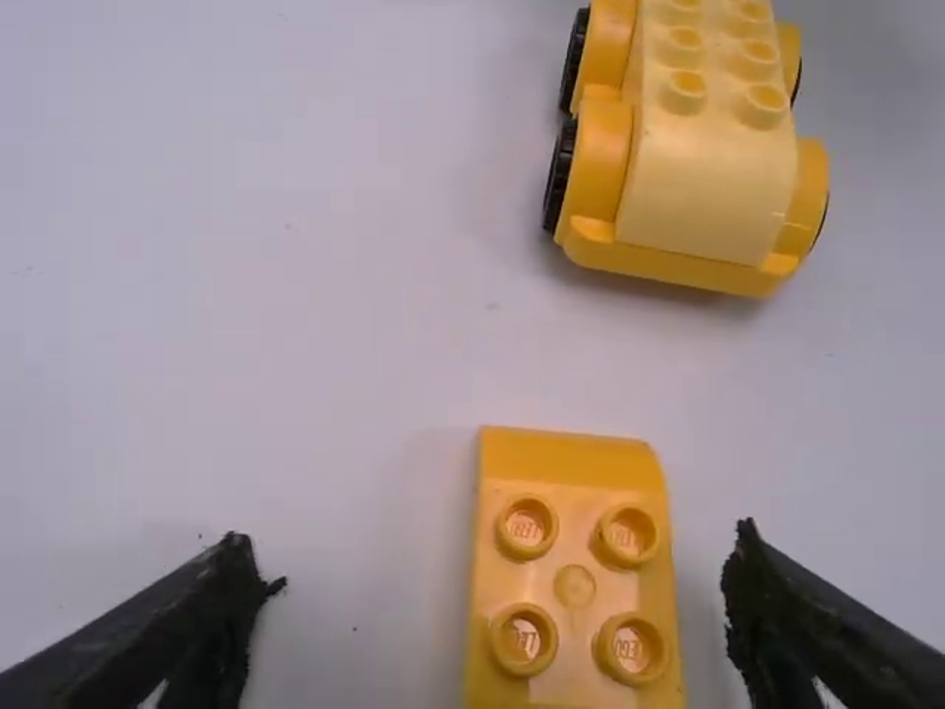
Would the gripper have to move left or right to meet the part-hidden orange plastic block seen at (572, 606)?
Answer: right
From where this photo was taken, how far away is the part-hidden orange plastic block seen at (572, 606)? Write numbers in words.
Answer: eighty-five millimetres
